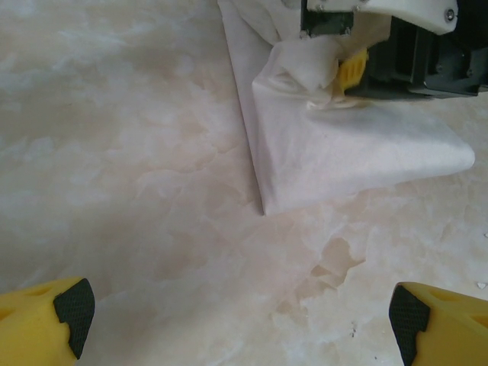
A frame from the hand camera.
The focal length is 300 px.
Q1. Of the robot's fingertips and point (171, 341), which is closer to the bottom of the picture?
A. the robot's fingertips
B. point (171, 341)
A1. B.

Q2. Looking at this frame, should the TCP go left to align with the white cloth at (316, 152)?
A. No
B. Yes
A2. A.

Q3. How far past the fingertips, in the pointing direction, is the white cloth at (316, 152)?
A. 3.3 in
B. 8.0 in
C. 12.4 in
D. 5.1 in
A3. D.

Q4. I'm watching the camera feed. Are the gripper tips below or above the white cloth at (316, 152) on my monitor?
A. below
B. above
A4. A.

